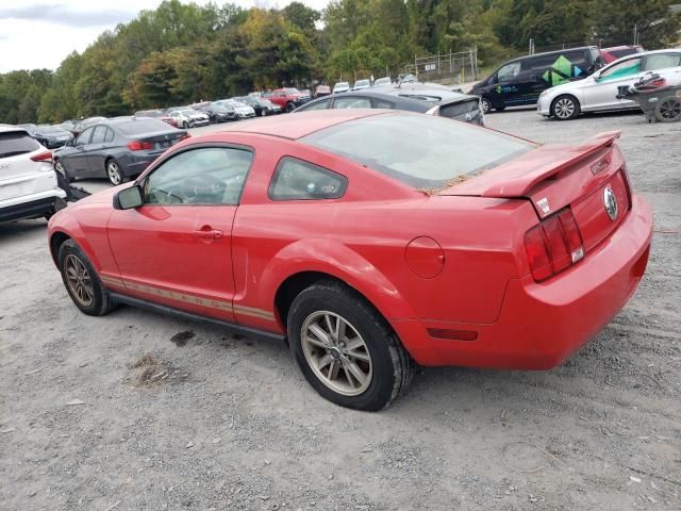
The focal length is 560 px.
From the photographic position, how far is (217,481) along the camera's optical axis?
2.68 m

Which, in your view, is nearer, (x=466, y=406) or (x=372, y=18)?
(x=466, y=406)

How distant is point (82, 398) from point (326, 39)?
77.8m

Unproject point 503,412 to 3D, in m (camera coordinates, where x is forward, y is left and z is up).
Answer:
(2.91, -0.85, -0.81)

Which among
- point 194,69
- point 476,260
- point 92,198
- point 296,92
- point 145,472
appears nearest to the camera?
point 476,260

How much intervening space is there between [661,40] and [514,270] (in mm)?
42887

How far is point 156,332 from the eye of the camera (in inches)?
176

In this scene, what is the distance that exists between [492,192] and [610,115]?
13.8 metres

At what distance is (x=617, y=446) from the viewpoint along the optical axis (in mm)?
2535

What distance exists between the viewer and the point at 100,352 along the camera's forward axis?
425 centimetres

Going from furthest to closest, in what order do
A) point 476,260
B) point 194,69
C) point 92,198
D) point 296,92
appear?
point 194,69, point 296,92, point 92,198, point 476,260

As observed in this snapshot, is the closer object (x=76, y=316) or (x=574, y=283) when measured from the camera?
(x=574, y=283)

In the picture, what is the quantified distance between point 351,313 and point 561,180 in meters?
1.17

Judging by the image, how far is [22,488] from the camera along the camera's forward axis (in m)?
2.85

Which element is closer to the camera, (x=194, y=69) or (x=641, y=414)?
(x=641, y=414)

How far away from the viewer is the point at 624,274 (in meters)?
2.68

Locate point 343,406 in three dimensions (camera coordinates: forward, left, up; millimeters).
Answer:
(3119, -15, -837)

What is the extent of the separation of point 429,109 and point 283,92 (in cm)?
3559

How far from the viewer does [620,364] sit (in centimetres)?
315

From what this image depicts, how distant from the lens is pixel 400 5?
6875 centimetres

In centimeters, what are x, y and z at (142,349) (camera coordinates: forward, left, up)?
(419, 148, -70)

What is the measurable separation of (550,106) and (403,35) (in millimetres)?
56614

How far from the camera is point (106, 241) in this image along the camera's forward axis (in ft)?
14.2
